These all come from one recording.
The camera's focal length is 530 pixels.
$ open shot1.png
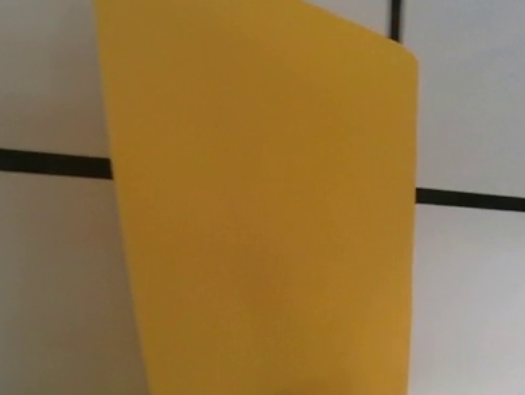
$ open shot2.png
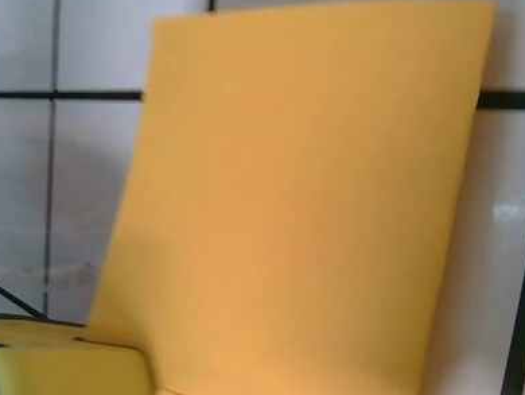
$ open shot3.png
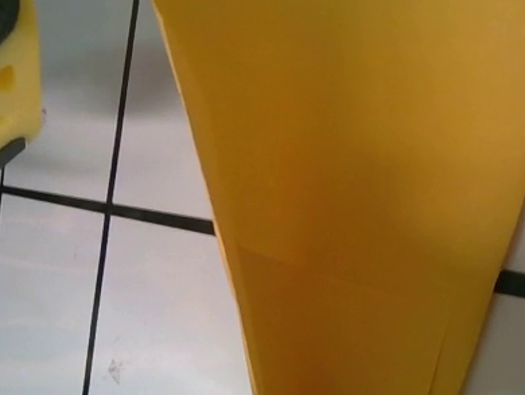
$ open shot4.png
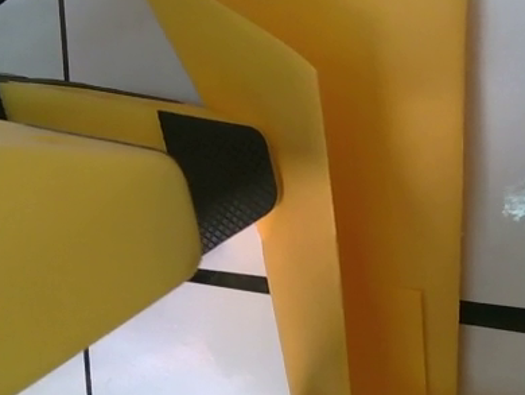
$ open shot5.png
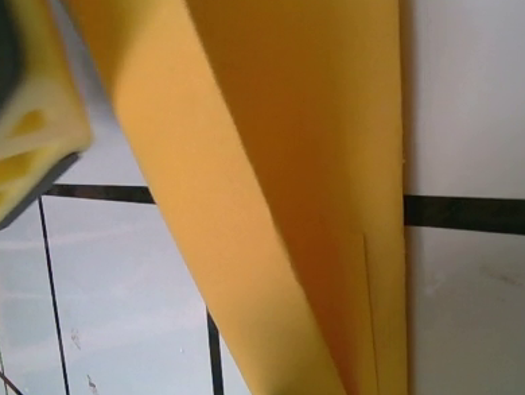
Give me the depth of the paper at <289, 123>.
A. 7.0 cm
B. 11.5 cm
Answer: A
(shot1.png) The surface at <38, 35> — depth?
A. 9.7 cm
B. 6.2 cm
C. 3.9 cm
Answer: A
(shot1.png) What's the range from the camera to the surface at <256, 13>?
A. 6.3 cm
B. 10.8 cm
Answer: B
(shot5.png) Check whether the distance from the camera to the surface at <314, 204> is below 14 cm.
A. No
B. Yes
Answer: B
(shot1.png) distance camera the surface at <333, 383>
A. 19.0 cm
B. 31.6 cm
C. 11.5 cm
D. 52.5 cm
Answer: C
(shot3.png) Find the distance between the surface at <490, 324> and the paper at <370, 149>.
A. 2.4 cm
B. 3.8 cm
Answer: B
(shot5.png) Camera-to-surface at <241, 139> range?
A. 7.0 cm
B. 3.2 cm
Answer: A
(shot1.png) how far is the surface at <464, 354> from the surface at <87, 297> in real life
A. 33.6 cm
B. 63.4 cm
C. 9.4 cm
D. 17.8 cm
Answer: C
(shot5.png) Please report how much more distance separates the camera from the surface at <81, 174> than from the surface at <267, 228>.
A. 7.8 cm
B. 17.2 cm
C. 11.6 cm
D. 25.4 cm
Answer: A
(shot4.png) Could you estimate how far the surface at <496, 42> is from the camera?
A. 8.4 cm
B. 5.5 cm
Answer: A
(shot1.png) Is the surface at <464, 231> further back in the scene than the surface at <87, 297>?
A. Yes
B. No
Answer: A
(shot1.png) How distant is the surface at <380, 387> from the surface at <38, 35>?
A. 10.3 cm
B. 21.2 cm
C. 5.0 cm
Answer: A
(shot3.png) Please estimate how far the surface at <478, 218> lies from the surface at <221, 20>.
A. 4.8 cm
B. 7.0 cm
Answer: B
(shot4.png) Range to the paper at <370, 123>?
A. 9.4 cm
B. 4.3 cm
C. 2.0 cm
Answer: A
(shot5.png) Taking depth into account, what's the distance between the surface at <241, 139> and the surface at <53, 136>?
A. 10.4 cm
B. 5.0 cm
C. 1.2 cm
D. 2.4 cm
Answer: D
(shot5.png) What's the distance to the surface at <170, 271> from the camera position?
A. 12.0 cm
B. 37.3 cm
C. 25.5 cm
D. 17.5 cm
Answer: A
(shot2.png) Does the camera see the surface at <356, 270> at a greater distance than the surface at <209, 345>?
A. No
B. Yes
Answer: A
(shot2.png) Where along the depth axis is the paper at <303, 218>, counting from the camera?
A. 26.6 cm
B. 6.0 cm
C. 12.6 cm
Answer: C
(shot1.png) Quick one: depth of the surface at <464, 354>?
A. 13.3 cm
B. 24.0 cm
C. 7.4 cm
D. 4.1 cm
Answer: A
